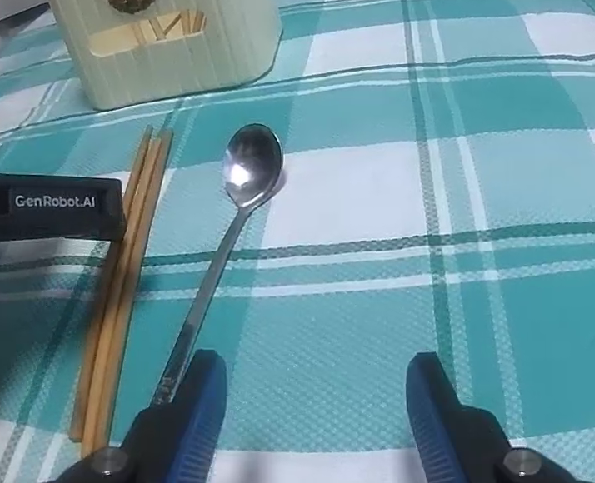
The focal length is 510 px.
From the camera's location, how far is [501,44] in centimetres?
34.2

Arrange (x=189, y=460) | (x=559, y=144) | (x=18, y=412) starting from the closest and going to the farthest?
(x=189, y=460)
(x=18, y=412)
(x=559, y=144)

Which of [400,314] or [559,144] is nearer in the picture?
[400,314]

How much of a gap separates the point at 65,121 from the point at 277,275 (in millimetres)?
276

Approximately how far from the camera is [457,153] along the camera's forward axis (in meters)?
0.258

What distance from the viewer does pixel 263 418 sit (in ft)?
0.567

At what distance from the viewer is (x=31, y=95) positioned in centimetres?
46.0

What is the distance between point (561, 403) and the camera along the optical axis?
0.151 m

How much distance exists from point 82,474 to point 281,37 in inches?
16.17

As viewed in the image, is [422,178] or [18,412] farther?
[422,178]

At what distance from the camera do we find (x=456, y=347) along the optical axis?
0.178 metres

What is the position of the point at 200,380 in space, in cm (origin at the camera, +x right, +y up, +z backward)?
(-2.0, -2.9, -10.3)

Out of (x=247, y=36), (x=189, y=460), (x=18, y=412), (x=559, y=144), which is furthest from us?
(x=247, y=36)

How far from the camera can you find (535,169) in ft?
0.777

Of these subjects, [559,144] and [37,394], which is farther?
[559,144]

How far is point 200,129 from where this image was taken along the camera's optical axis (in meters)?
0.326

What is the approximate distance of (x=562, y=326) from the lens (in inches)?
6.79

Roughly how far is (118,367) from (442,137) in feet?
0.663

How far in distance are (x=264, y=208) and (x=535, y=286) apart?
135mm

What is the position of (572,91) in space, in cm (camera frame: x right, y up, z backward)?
(17.4, 9.5, -28.1)

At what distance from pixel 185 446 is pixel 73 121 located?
368mm

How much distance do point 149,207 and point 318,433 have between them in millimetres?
164

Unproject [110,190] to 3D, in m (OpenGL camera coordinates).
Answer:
(-0.076, 0.020, -0.197)
